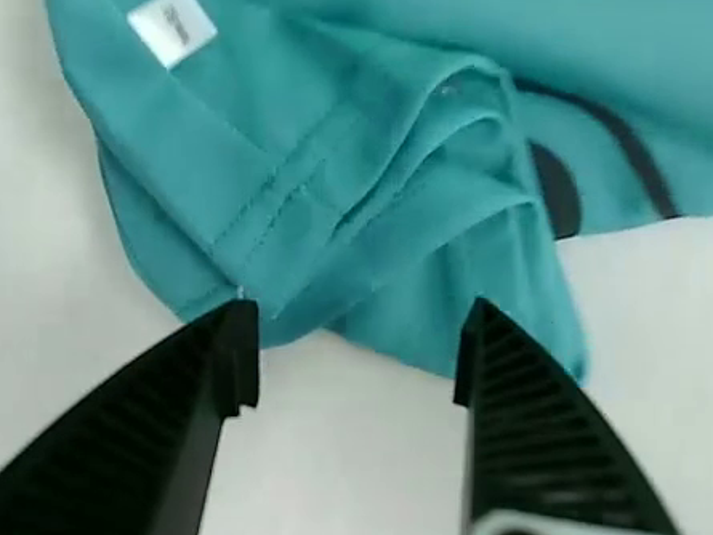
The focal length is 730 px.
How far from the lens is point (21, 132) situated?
0.598ft

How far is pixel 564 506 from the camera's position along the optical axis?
87 mm

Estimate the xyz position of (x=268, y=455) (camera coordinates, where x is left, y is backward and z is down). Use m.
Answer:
(0.022, -0.183, 0.046)

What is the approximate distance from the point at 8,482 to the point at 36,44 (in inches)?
5.21

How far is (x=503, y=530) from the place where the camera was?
0.267ft

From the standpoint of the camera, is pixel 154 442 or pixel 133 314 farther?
pixel 133 314

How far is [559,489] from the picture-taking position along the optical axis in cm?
9.0

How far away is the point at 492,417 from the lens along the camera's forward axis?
104 mm

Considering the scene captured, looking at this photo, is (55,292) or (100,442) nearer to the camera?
(100,442)

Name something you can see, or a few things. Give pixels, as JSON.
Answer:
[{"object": "small white label", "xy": [175, 24]}, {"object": "crumpled teal cotton shirt", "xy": [423, 29]}]

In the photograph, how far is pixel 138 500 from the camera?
0.283ft

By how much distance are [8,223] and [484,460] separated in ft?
0.476

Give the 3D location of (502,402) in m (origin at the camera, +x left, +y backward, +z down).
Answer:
(-0.020, -0.107, 0.019)

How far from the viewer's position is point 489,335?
0.125 m

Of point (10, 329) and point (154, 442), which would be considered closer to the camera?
point (154, 442)

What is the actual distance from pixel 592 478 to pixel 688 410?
0.279 feet

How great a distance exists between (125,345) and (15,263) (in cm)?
3.7

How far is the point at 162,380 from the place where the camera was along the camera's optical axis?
107mm
